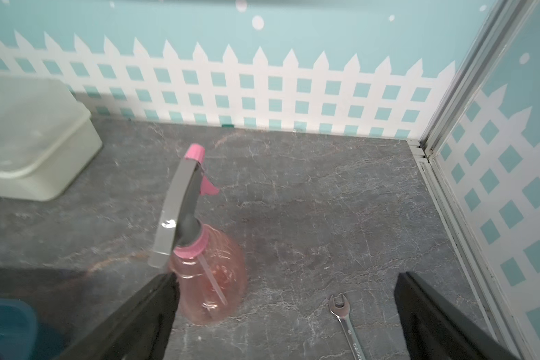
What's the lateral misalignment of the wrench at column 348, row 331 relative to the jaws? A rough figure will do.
Right 0.07 m.

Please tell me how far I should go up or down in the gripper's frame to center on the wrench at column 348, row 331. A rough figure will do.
Down 0.20 m.

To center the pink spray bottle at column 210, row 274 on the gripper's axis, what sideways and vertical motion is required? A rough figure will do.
Left 0.07 m, down 0.10 m.

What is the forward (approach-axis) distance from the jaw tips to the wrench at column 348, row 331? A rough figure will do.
Approximately 0.10 m.

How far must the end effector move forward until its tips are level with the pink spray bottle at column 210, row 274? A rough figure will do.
Approximately 0.09 m.

